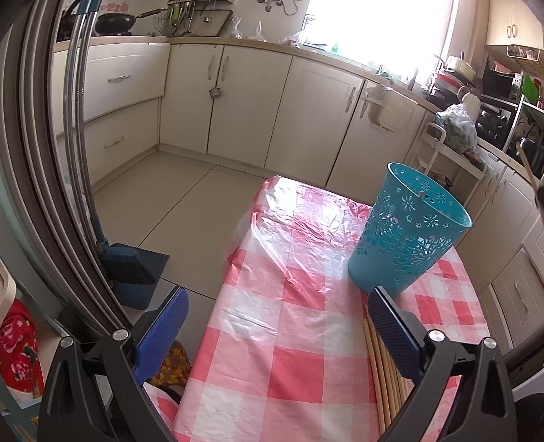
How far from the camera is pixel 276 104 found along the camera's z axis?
40.85 inches

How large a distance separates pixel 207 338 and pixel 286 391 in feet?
0.298

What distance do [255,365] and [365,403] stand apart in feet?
0.410

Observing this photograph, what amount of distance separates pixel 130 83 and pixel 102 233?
829 millimetres

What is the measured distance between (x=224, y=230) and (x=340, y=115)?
2.611 ft

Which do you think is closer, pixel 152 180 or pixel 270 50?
pixel 270 50

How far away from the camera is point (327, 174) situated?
1.212 m

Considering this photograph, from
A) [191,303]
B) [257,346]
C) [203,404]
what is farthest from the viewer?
[191,303]

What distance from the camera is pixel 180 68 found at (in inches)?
38.16

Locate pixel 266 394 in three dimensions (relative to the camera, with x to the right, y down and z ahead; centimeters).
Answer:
(-0.6, 15.6, 15.5)

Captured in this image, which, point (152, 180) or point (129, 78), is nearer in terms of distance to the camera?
point (129, 78)

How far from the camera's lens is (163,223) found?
2.882ft

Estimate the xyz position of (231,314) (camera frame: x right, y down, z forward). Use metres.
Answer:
(-0.043, 0.097, 0.215)

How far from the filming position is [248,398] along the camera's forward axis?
149mm

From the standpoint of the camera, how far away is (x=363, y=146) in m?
1.060

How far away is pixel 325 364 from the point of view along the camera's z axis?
0.191 m

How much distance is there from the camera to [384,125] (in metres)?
0.873
